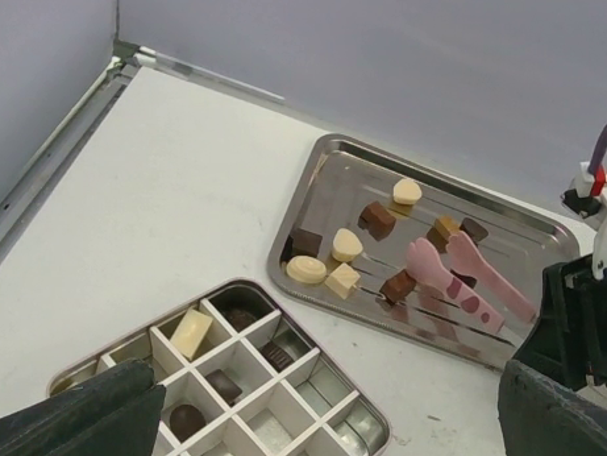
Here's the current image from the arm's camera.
The gap between the jaw tips and the brown chunk seen at <398, 285> is about 16.6 inches.
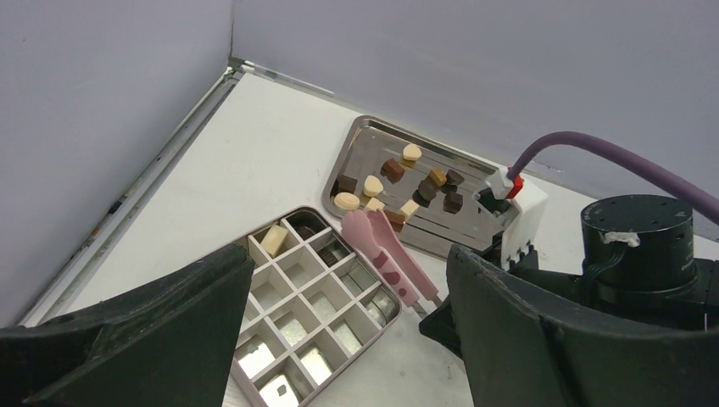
The gap between the jaw tips and the tray seen at <323, 309> is about 11.7 inches.
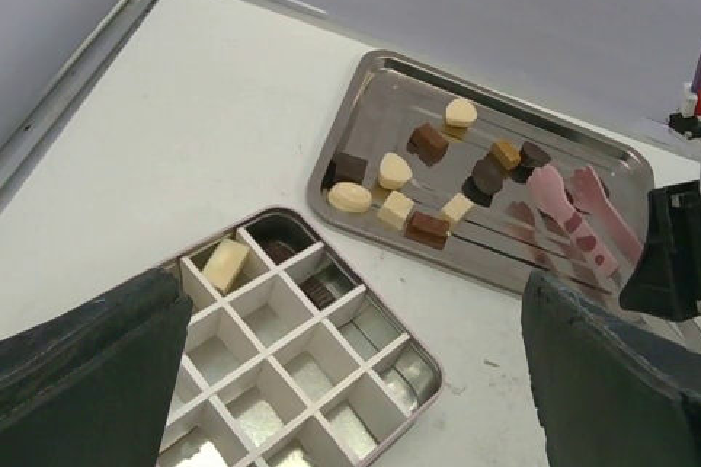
The gap between the jaw tips and the dark chunk seen at <425, 229> is about 16.1 inches.
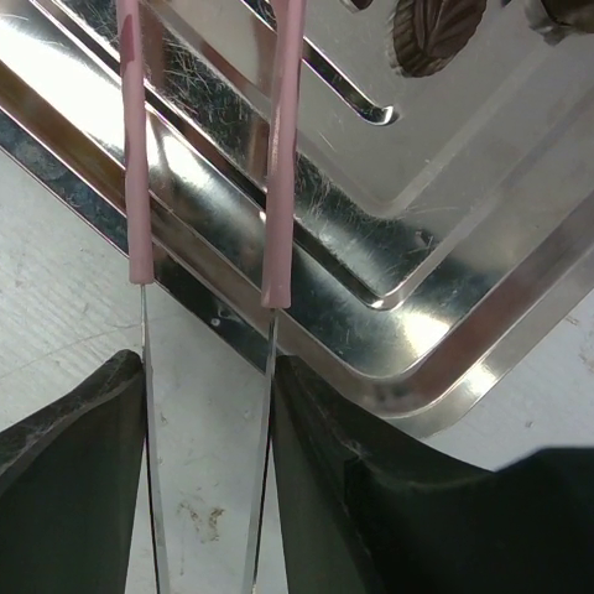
The gap between the jaw tips and the rectangular steel tray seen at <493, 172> is about 4.7 inches.
